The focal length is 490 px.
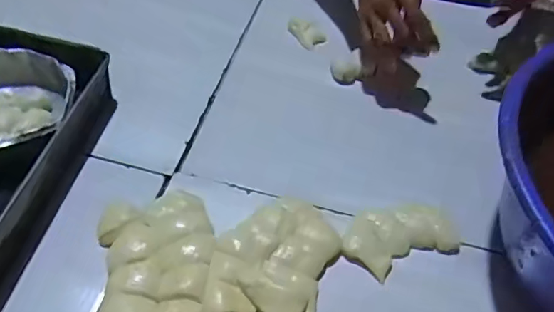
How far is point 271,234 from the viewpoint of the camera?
1.583 feet

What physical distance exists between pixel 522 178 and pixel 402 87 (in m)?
0.31

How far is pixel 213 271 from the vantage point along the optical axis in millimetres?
450

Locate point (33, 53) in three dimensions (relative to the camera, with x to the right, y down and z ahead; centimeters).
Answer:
(-29.3, -12.4, 58.8)

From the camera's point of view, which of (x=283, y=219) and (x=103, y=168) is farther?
(x=103, y=168)

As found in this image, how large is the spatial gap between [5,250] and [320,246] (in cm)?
29.4

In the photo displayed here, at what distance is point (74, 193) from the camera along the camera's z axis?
52.1cm

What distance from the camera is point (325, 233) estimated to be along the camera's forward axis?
498 millimetres

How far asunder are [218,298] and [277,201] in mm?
127

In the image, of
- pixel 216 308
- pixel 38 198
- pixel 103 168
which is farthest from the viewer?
pixel 103 168

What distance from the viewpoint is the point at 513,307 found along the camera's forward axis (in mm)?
565

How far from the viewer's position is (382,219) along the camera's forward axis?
1.691ft

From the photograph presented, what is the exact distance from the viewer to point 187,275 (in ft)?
1.48

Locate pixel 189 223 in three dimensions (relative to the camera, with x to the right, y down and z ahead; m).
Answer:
(-0.087, 0.067, 0.487)

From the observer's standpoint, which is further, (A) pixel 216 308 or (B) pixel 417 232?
(B) pixel 417 232

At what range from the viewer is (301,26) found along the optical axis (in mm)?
724

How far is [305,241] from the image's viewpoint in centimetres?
48.6

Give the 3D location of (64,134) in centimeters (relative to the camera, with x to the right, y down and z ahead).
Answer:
(-22.0, -2.2, 50.6)

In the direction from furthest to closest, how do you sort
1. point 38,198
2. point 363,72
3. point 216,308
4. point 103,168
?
1. point 363,72
2. point 103,168
3. point 38,198
4. point 216,308

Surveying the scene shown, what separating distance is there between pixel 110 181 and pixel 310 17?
40.1 centimetres

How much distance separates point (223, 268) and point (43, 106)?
0.31m

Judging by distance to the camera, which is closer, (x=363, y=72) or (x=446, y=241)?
(x=446, y=241)

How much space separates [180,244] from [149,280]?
0.04 meters
